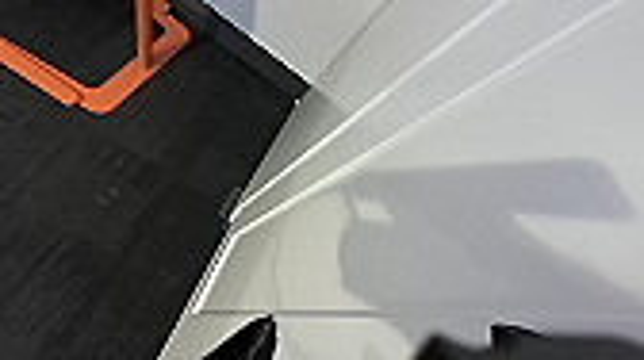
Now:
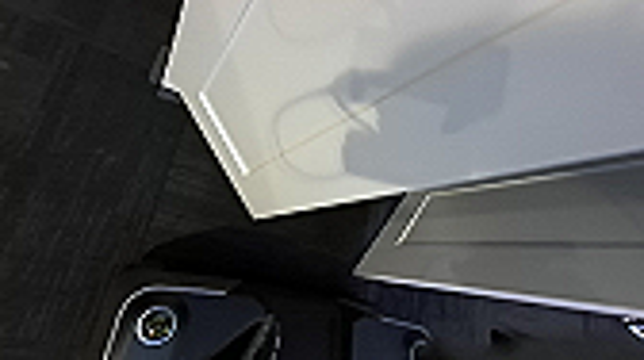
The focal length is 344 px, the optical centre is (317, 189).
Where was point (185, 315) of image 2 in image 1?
out of view
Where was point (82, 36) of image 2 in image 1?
[177, 174]
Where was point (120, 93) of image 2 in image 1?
[193, 224]
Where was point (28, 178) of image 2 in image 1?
[102, 290]
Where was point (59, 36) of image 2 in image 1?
[160, 173]
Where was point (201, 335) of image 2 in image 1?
out of view
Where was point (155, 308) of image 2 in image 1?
out of view
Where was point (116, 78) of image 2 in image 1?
[194, 210]
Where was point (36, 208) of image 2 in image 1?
[99, 319]
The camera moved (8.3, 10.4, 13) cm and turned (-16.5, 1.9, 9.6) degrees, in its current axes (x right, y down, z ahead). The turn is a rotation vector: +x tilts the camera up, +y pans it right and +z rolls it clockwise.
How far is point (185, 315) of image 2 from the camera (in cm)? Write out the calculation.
Same point in image 1: out of view, so can't triangulate
Estimated depth ≈ 54.4 cm
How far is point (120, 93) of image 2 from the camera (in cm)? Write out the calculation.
Same point in image 1: (193, 224)
Lens distortion: small
Corrected for the turn = (193, 224) rotated by (16.5, -1.9, -9.6) degrees = (179, 146)
Parallax in x = 179 - 120 = 59 px
Pixels from centre = 179 - 317 = -138 px
Depth = (focal length × move right - pixels from centre × move ahead) / parallax = (344 × 8.3 - (-138) × 13) / 59 = (2855.2 - (-1794)) / 59 = 4649.2 / 59 = 78.8 cm
